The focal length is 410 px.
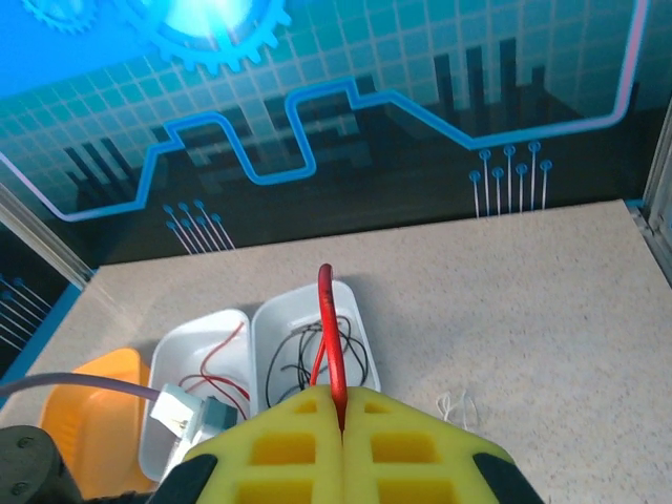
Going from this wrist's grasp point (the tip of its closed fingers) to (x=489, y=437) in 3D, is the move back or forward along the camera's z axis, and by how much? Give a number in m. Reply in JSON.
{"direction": "forward", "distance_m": 0.391}

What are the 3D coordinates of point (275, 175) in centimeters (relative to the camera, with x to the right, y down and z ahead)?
(-11.1, -14.4, 73.9)

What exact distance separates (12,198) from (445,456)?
1063mm

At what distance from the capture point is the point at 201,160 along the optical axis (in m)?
0.734

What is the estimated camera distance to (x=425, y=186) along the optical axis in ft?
2.339

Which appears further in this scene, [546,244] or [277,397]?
[546,244]

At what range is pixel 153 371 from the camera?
24.43 inches

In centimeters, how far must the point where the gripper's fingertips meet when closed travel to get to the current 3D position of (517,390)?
49.3

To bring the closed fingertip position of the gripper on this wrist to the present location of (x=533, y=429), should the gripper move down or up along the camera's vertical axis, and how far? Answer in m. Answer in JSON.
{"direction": "down", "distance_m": 0.168}

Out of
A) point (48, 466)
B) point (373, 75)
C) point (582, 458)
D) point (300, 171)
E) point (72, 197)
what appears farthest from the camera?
point (72, 197)

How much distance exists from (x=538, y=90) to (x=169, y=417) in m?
0.603

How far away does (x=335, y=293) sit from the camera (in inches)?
25.70

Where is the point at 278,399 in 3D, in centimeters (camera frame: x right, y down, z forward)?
(-8.5, 20.6, 59.0)

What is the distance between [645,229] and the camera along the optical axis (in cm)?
63.1

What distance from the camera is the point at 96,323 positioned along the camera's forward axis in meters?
0.840

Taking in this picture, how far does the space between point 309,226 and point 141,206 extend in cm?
34.6

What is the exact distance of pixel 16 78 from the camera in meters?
0.665

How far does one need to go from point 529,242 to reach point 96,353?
0.811 metres

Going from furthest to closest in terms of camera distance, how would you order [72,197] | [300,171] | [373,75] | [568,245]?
1. [72,197]
2. [300,171]
3. [568,245]
4. [373,75]

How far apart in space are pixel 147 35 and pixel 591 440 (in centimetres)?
77.9

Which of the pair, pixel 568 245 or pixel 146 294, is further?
pixel 146 294

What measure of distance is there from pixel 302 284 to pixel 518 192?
1.334 ft

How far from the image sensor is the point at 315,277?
2.470ft

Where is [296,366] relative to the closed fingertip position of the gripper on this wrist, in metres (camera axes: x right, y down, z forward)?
(-0.063, 0.132, 0.524)

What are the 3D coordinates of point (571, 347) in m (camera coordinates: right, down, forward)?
(0.304, 0.118, 0.529)

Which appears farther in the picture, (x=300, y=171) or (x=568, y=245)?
(x=300, y=171)

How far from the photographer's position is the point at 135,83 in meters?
0.645
